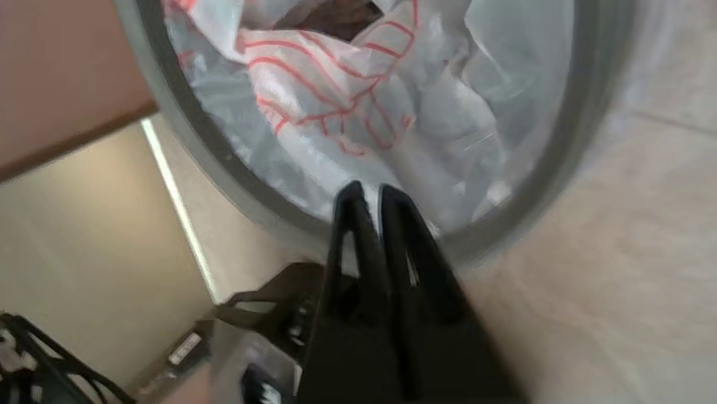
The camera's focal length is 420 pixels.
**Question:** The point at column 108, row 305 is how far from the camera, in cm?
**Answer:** 101.2

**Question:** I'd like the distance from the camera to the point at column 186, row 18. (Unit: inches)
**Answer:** 9.5

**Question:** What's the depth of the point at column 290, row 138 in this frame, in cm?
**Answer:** 24.2

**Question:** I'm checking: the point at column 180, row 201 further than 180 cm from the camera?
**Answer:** No.

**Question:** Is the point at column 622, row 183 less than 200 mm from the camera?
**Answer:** No.

